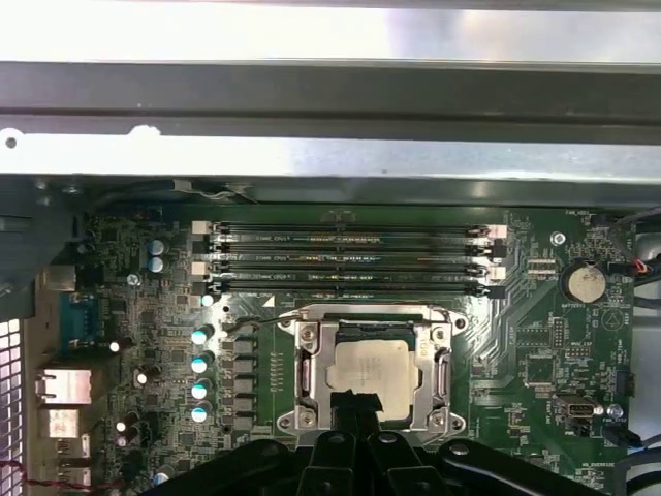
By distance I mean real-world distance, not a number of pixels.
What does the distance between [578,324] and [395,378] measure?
4.24 inches

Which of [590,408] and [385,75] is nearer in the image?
[385,75]

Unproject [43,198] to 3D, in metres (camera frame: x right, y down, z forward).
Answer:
(-0.112, -0.021, 0.158)

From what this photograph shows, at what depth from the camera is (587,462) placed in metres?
0.228

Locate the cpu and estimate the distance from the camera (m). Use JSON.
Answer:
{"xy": [369, 373], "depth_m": 0.217}

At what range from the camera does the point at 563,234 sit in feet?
0.733

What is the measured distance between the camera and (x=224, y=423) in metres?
0.225

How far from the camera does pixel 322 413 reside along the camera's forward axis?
216 mm

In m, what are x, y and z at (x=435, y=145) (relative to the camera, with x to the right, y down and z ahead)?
(0.018, -0.019, 0.071)

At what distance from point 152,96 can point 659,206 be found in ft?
0.725

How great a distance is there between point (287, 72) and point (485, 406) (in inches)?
8.53

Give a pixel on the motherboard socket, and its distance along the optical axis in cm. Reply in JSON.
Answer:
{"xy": [311, 377], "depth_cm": 21.8}

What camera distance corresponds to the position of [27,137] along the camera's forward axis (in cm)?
7.1

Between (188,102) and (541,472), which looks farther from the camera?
(541,472)

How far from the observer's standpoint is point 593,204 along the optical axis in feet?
0.703

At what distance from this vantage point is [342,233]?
22.1cm

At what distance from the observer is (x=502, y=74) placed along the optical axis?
0.070m

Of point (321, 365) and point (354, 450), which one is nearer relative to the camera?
point (354, 450)

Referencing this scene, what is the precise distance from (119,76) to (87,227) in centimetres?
17.9
